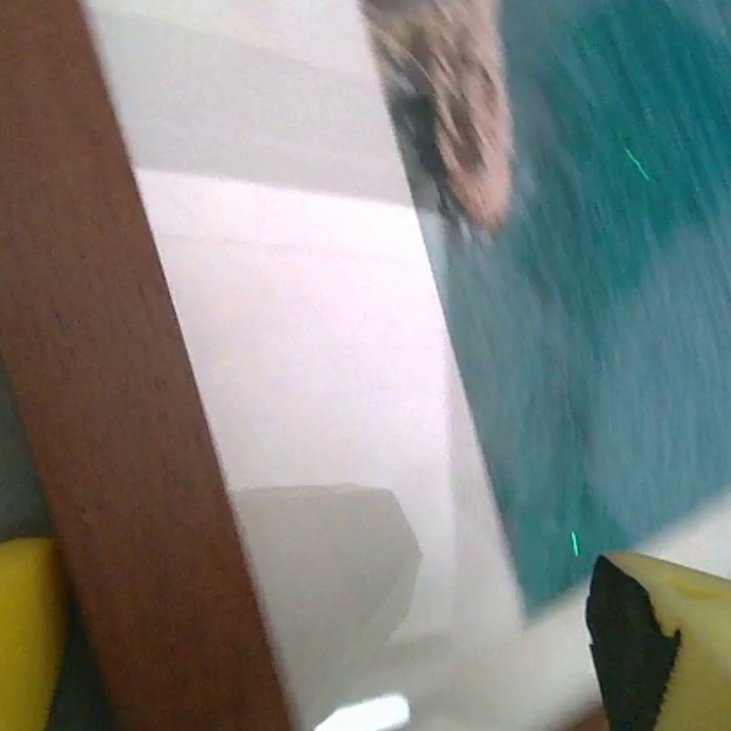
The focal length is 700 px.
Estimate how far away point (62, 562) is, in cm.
9.1
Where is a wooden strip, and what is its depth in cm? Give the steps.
Position in the image: (69, 352)
Edges: (3, 358), (172, 305)
Apparent size = sqrt((172 - 3)^2 + (358 - 305)^2) = 177 px
Actual size ≈ 2.1 cm
Depth = focal length * actual size / apparent size = 700 * 2.1 / 177 = 8.3 cm
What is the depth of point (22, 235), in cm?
8.5
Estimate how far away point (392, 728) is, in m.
0.115
